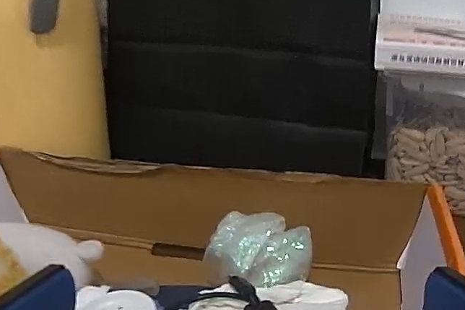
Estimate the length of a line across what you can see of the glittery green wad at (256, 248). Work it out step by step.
Real size: about 6.3 cm
Edge pixels: (205, 247), (312, 251)
Size in pixels = sqrt((312 - 205)^2 + (251 - 247)^2) = 107 px
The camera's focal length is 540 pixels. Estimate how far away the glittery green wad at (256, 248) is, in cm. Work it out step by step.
Depth = focal length * real size / size in pixels = 540 * 6.3 / 107 = 31.8 cm
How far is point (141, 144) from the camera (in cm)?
53.0
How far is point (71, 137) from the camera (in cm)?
42.0
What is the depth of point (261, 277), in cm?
29.6
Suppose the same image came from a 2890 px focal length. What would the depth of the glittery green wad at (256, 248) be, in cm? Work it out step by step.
Depth = focal length * real size / size in pixels = 2890 * 6.3 / 107 = 170.2 cm
